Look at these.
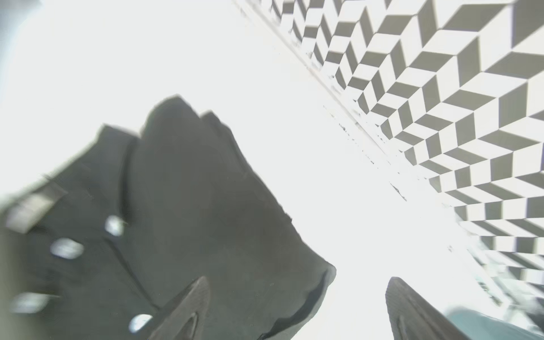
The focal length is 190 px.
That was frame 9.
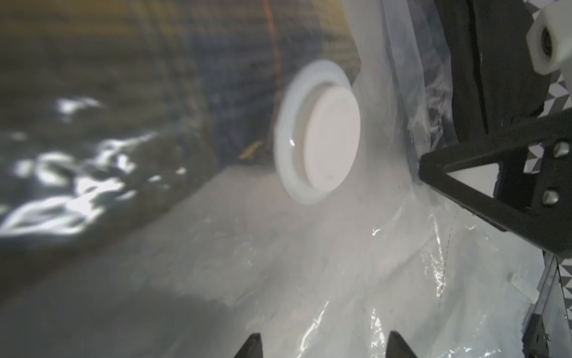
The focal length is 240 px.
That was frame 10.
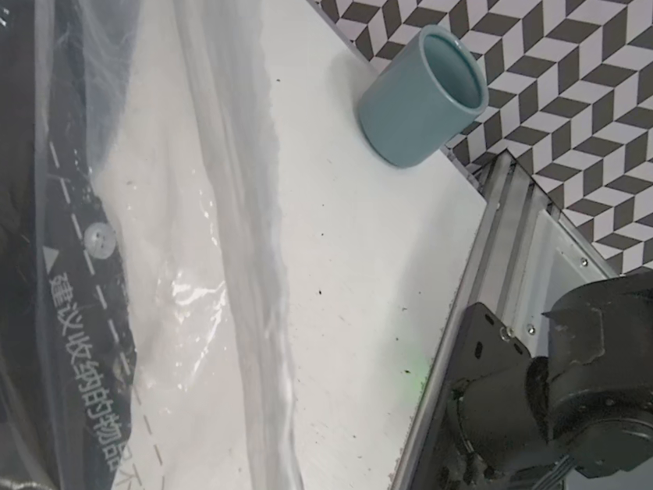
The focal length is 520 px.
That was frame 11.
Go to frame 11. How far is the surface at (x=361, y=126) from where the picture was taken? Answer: 47.0 cm from the camera.
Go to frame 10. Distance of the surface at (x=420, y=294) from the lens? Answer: Roughly 19.9 cm from the viewpoint.
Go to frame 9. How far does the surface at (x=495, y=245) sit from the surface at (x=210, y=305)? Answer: About 35.2 cm apart.
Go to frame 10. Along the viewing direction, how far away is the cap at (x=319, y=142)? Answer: I'd say 9.3 cm.
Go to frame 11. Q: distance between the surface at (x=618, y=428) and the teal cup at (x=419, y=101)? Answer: Just about 25.0 cm.
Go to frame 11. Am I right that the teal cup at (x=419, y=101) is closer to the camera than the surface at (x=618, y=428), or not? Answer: Nope.
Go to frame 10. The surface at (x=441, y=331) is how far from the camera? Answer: I'd say 20.9 cm.
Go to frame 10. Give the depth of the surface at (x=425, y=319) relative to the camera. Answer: Around 19.8 cm.
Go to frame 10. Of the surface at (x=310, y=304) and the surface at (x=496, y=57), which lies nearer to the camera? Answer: Going with the surface at (x=310, y=304).
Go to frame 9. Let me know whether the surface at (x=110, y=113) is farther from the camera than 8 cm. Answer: Yep.
